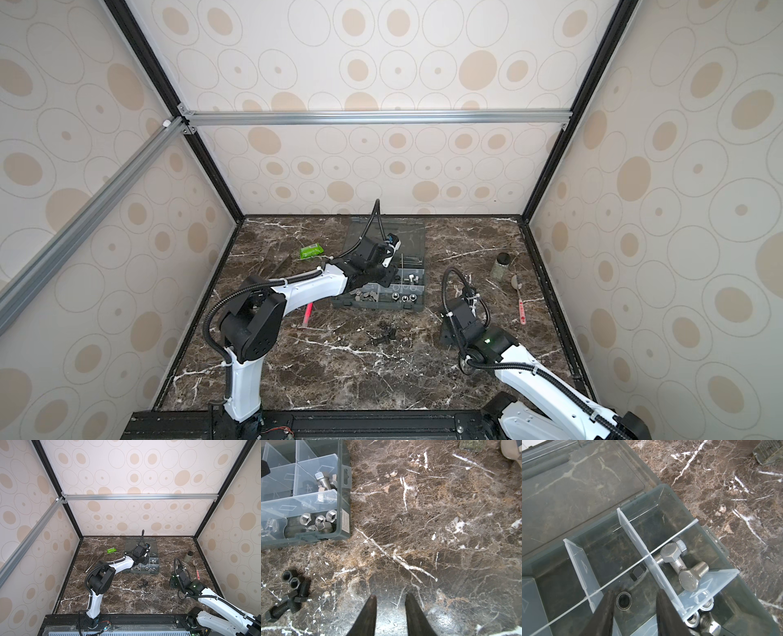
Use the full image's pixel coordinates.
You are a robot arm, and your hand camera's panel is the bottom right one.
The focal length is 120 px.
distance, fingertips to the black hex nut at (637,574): 7cm
